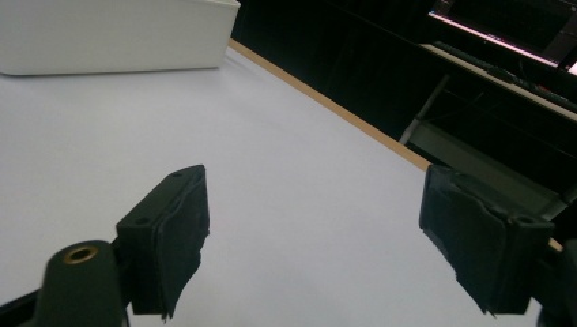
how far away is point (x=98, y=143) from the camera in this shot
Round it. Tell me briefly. From the lens, point (x=98, y=143) is about 24 cm away.
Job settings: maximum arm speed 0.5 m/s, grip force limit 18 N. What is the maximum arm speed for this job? 0.5 m/s
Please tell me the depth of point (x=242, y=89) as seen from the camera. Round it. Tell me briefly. The distance between the lens and point (x=242, y=89) is 42 cm.
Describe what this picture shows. Two dark gripper fingers reach over a mostly bare white tabletop with a wood-coloured edge, with a white container at the upper left and a dark area with a screen beyond the table.
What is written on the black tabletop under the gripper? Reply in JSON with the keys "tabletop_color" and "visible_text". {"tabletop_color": "white, not black", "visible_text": null}
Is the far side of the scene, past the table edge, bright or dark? Mostly dark
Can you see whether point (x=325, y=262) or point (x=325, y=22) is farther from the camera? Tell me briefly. Of point (x=325, y=262) and point (x=325, y=22), the more remote from the camera is point (x=325, y=22).
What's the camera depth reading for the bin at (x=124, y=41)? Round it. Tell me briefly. The distance from the camera to the bin at (x=124, y=41) is 31 cm.
